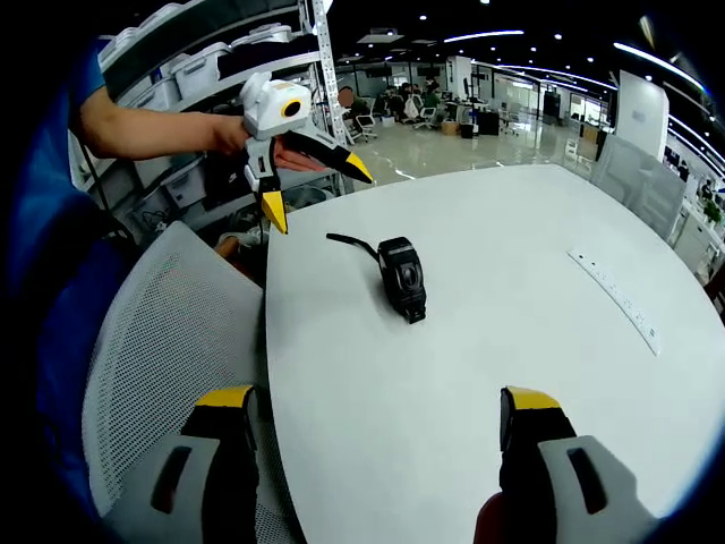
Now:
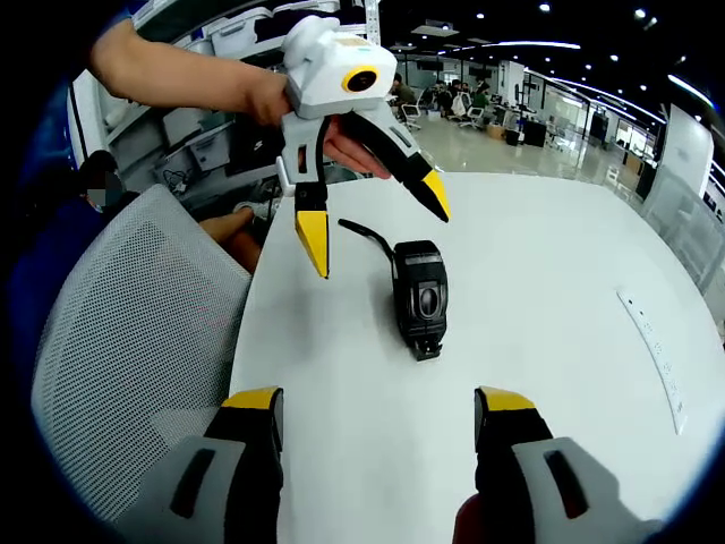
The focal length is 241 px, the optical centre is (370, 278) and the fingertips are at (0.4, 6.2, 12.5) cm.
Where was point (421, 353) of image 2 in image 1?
[411, 317]
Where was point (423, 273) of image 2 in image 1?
[402, 258]
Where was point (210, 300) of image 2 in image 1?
[234, 314]
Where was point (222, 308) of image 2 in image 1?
[245, 319]
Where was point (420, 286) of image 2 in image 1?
[402, 266]
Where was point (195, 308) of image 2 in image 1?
[223, 320]
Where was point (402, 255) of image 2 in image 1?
[386, 249]
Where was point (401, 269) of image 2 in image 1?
[386, 259]
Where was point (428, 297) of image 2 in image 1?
[408, 273]
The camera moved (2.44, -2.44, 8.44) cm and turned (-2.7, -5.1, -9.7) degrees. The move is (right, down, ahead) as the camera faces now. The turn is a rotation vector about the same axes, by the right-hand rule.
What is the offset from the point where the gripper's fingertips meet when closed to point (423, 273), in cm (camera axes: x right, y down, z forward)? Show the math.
Match in image 1: (402, 258)
Lens distortion: small
With the camera's turn undone = (402, 258) rotated by (2.7, 5.1, 9.7) degrees = (428, 254)
Parallax in y = 254 - 273 = -19 px
Pixels from centre = 254 - 278 = -24 px
Depth = (focal length · move down - pixels from centre · move ahead) / parallax = (241 · (-2.44) - (-24) · 8.44) / (-19) = (-588.04 - (-202.56)) / (-19) = -385.48 / (-19) = 20.3 cm
Right of the camera = (x - centre x) · depth / focal length = (423 - 370) · 20.3 / 241 = 4.5 cm
Down from the camera = (y - centre y) · depth / focal length = (273 - 278) · 20.3 / 241 = -0.4 cm
From the fingertips = (right, down, depth) - fingertips = (4.5, -0.4, 20.3) - (0.4, 6.2, 12.5) = (4.1, -6.6, 7.8) cm
Between the fingers? no
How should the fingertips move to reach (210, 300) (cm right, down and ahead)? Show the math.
Match in image 1: (234, 314)
Lens distortion: too large to triangulate
Depth by eye ≈ 26.3 cm
Right of the camera ≈ -21.0 cm
Down from the camera ≈ 3.0 cm
From the fingertips = (right, down, depth) - fingertips = (-21.0, 3.0, 26.3) - (0.4, 6.2, 12.5) = (-21.4, -3.2, 13.8) cm
Between the fingers? no
